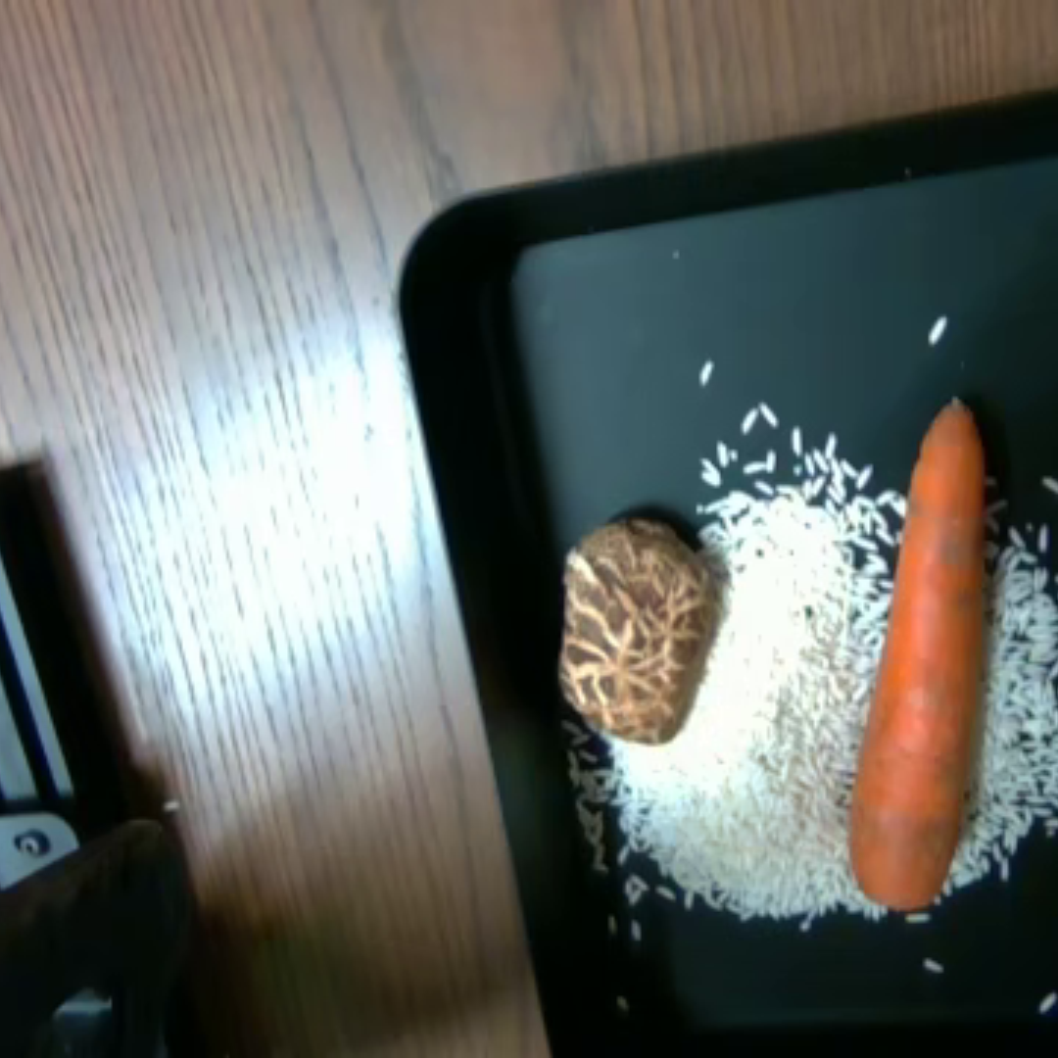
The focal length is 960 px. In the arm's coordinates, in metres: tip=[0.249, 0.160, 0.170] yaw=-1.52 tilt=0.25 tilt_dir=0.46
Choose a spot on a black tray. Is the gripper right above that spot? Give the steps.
Black tray: pixel (1024, 216)
Spot straight below the gripper: (698, 513)
Error right in the picture ≈ 0.079 m
Error up in the picture ≈ 0.079 m
Picture right, in the arm's axes = (cos(yaw), sin(yaw)) = (cos(-1.52), sin(-1.52)) = (0.051, -0.999)
Picture up, in the arm's axes = (-sin(yaw), cos(yaw)) = (0.999, 0.051)
Move = error right × picture right + error up × picture up = 0.079 × (0.051, -0.999) + 0.079 × (0.999, 0.051) = (0.083, -0.075) m
New position = tip + move = (0.249, 0.160) + (0.083, -0.075) = (0.332, 0.085) m
Length of the move = √(0.083² + (-0.075)²) = 0.112 m
Lined up (within 0.02 m)? 0.112 ≥ 0.02, so no
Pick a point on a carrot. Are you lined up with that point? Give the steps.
Carrot: pixel (927, 706)
Spot straight below the gripper: (698, 513)
Error right in the picture ≈ 0.061 m
Error up in the picture ≈ -0.045 m
Picture right, in the arm's axes = (cos(yaw), sin(yaw)) = (cos(-1.52), sin(-1.52)) = (0.051, -0.999)
Picture up, in the arm's axes = (-sin(yaw), cos(yaw)) = (0.999, 0.051)
Move = error right × picture right + error up × picture up = 0.061 × (0.051, -0.999) + (-0.045) × (0.999, 0.051) = (-0.042, -0.063) m
New position = tip + move = (0.249, 0.160) + (-0.042, -0.063) = (0.207, 0.097) m
Length of the move = √((-0.042)² + (-0.063)²) = 0.076 m
Lined up (within 0.02 m)? 0.076 ≥ 0.02, so no
